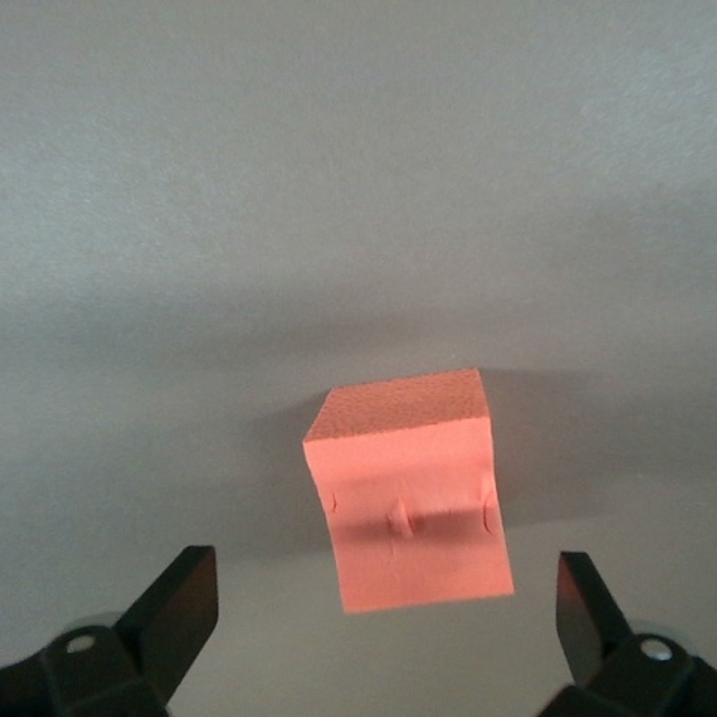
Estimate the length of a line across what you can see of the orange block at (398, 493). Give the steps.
Real size ≈ 5.3 cm
Endpoints: (321, 504), (494, 481)
Size in pixels = √((494 − 321)² + (504 − 481)²) = 175 px
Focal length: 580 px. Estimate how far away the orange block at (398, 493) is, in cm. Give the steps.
Depth = focal length × real size / size in pixels = 580 × 5.3 / 175 = 17.6 cm
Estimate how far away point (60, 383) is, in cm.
23.6
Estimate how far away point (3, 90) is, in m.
0.209
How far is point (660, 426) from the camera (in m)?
0.232
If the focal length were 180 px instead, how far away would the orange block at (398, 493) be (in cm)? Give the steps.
Depth = focal length × real size / size in pixels = 180 × 5.3 / 175 = 5.5 cm
